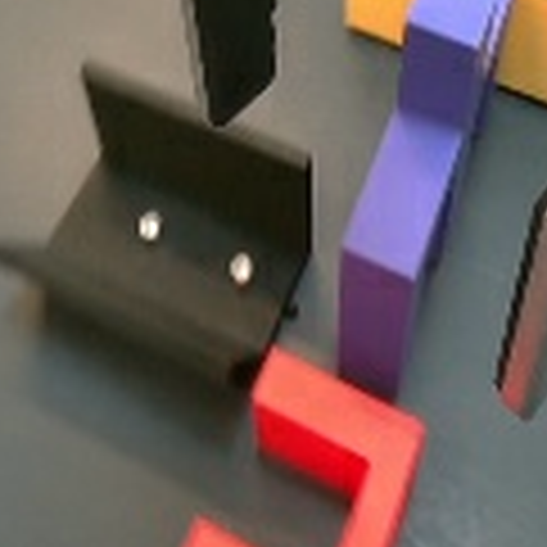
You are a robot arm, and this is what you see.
Estimate the real-world distance between the spot at (x=255, y=268) and the spot at (x=350, y=20). Report lengths in cm.
Answer:
14.6 cm
I'm trying to figure out how much farther back the spot at (x=255, y=268) is than the spot at (x=183, y=345). Any idea? Report lengths in cm.
Answer:
5.6 cm
How much distance separates the camera from the spot at (x=174, y=133)? Report lengths in cm.
Answer:
34.3 cm
What's the range from the camera to the spot at (x=336, y=47)? Report lengths in cm.
Answer:
42.4 cm
Could you estimate how far the spot at (x=314, y=264) is from the camera? Report lengths in cm.
Answer:
35.1 cm
camera to the spot at (x=350, y=20) distance pls
Report lengths in cm.
Answer:
42.4 cm
How far from the spot at (x=174, y=133) is the spot at (x=314, y=264)? Report lengths in cm.
Answer:
8.1 cm
Could you estimate how far the spot at (x=56, y=228) is from the camera? Report lengths in cm.
Answer:
36.2 cm
